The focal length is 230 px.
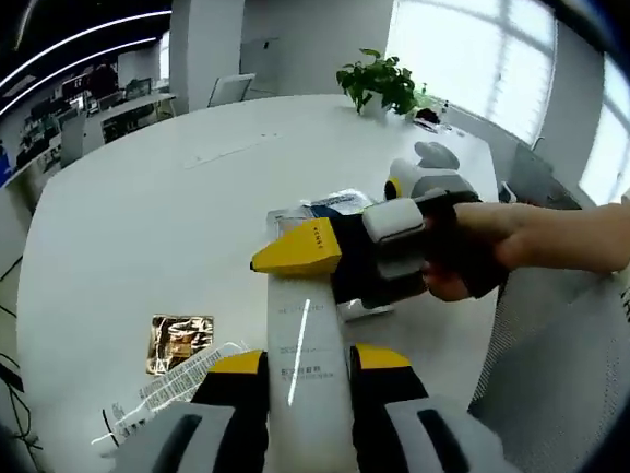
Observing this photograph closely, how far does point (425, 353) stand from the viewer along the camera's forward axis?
0.187 m

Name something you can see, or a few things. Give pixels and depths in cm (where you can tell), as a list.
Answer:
- clear barcoded sachet (171, 391)
- white bottle (305, 375): 8.4 cm
- potted plant (379, 82): 76.4 cm
- gold sachet (179, 342): 16.8 cm
- white table (162, 200): 32.2 cm

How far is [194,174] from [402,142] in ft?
2.079

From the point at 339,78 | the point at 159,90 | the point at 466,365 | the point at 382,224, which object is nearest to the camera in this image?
the point at 382,224

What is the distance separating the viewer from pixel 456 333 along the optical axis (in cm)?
20.3

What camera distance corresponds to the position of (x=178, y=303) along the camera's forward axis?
19.9 cm

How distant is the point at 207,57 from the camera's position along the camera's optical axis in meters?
1.845

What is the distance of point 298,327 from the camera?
10.2 centimetres

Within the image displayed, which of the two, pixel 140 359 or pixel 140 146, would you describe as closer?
pixel 140 359

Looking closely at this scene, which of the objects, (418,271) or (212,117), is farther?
(212,117)

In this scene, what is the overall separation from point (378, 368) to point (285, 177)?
1.207 feet

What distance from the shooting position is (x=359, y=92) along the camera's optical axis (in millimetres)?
856

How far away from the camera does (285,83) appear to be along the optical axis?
103.85 inches

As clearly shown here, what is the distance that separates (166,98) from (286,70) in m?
1.649

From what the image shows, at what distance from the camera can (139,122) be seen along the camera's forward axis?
2.187m

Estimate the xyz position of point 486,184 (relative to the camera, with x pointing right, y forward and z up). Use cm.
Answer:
(54.0, 56.4, 16.8)

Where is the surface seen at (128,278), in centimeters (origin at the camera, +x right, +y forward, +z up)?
(-22.4, 20.7, -4.8)

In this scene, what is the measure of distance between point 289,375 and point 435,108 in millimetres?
1936
